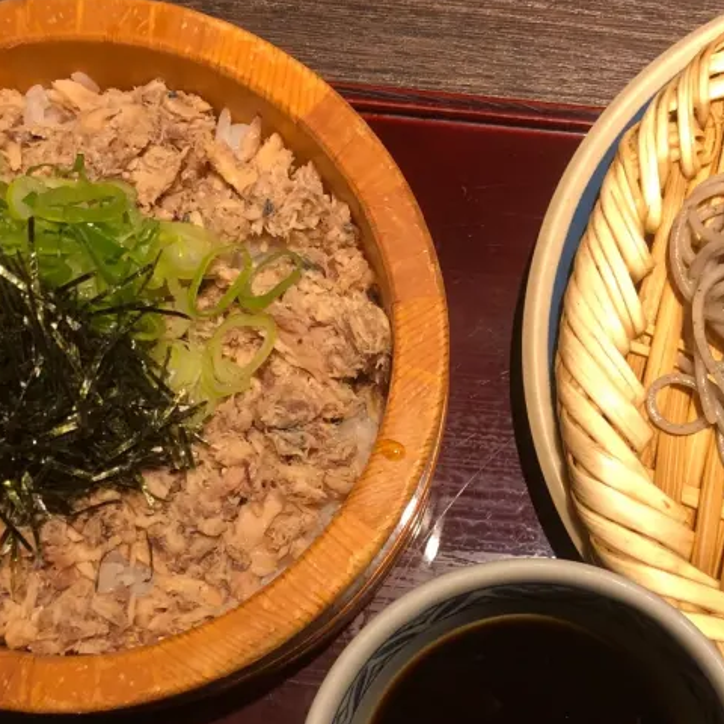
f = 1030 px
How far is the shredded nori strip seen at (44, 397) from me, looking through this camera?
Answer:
8.5 inches.
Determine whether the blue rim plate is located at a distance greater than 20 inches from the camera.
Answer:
No.
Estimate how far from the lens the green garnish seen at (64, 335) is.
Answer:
8.5 inches.
